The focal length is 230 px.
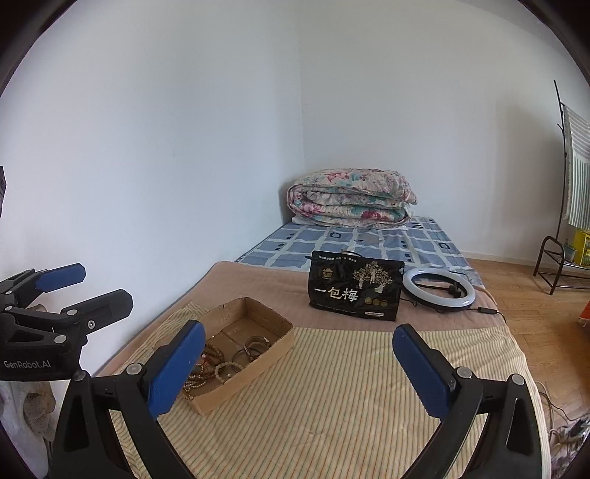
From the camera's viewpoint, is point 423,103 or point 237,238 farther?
point 423,103

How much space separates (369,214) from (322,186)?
308 millimetres

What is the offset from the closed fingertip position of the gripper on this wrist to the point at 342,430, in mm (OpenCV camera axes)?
(71, 239, 147)

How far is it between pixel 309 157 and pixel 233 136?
37.43 inches

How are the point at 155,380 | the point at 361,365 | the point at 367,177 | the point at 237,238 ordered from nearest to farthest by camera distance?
the point at 155,380, the point at 361,365, the point at 237,238, the point at 367,177

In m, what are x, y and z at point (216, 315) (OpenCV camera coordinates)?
(-0.184, 0.138, 0.489)

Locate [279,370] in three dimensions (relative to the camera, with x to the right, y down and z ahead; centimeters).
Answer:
(-3.3, 22.4, 40.4)

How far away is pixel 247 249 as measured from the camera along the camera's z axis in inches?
40.84

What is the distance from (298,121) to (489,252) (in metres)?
1.902

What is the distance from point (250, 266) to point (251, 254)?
172 millimetres

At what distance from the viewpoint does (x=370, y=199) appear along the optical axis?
1.191 metres

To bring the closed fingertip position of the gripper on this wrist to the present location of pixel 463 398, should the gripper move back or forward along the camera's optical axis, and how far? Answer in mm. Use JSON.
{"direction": "back", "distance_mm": 80}

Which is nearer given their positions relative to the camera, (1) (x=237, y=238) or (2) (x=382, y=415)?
(2) (x=382, y=415)

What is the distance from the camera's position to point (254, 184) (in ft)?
3.363

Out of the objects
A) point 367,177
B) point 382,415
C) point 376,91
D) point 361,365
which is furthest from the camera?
point 376,91

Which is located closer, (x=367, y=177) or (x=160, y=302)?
(x=160, y=302)

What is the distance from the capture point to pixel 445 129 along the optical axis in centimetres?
122.3

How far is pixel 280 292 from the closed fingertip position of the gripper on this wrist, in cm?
54.9

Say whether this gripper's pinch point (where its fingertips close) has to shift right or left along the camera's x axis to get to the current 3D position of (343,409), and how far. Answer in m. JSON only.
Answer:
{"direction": "right", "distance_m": 0.079}

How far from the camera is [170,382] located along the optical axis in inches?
2.79

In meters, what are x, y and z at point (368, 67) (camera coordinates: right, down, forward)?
(0.539, -1.413, 1.202)

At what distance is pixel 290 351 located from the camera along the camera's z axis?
0.455 m

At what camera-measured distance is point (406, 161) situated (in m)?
1.436

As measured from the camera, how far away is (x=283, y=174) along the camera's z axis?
132.3 centimetres

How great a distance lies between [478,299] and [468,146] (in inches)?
54.55

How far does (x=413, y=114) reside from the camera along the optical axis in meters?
1.266

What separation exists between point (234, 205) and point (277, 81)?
85.4 centimetres
